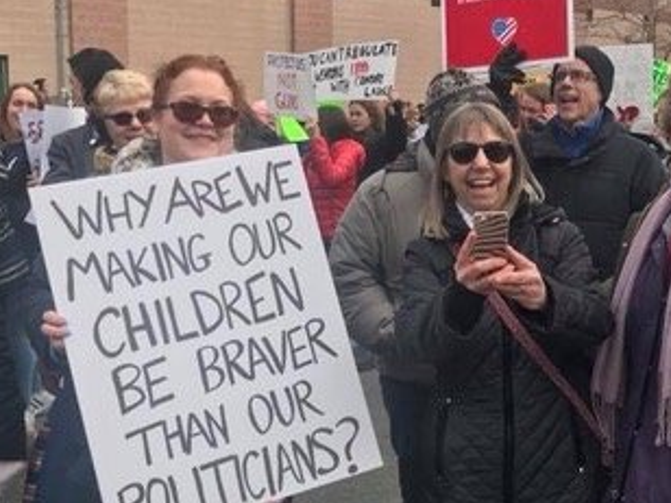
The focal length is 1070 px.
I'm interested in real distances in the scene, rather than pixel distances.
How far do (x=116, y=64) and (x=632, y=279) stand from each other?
3.19m

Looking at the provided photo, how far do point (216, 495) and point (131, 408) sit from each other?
0.30m

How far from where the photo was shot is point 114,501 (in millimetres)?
2522

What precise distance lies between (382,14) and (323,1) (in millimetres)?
2450

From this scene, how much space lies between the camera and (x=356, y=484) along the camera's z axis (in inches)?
207

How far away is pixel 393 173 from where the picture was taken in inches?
129

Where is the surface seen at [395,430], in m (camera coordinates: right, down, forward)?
(0.19, 0.57, 3.43)

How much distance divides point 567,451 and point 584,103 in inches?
62.6

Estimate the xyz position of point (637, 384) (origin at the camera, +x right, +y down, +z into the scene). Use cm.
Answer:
(70, 31, 245)

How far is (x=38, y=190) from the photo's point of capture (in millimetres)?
2488

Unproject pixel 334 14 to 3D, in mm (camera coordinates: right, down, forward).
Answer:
(-19, -6473, 28983)

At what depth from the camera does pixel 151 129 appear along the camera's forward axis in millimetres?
3405

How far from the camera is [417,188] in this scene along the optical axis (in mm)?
3217

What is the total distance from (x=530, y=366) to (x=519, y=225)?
36cm

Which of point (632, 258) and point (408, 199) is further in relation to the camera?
point (408, 199)

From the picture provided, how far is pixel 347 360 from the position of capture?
2.77 metres

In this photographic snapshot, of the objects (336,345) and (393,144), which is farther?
(393,144)

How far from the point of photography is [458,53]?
236 inches

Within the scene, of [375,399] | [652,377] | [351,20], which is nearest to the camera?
[652,377]

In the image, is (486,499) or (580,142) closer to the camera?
(486,499)

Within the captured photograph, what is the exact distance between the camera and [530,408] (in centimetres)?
253

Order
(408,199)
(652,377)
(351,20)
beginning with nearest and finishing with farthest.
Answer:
(652,377)
(408,199)
(351,20)

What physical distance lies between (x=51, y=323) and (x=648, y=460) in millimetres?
1411
